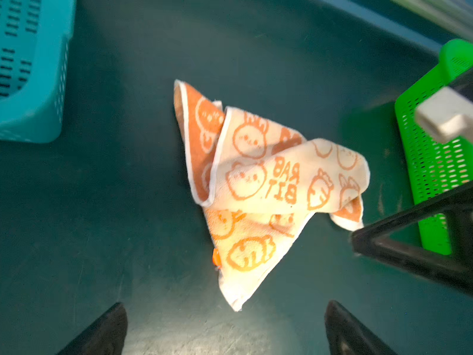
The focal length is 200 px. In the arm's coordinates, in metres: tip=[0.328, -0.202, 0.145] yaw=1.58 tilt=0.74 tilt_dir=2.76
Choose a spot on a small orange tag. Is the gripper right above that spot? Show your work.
Small orange tag: pixel (215, 256)
Going straight down, the gripper lands at: (183, 260)
Offset right in the picture ≈ 0.034 m
Offset up in the picture ≈ 0.004 m
Picture right, in the arm's axes = (cos(yaw), sin(yaw)) = (cos(1.58), sin(1.58)) = (-0.009, 1.000)
Picture up, in the arm's axes = (-sin(yaw), cos(yaw)) = (-1.000, -0.009)
Move = offset right * picture right + offset up * picture up = 0.034 * (-0.009, 1.000) + 0.004 * (-1.000, -0.009) = (-0.004, 0.034) m
New position = tip + move = (0.328, -0.202) + (-0.004, 0.034) = (0.324, -0.168) m
Distance to move = sqrt((-0.004)^2 + 0.034^2) = 0.034 m
Lined up (within 0.02 m)? 0.034 >= 0.02, so no
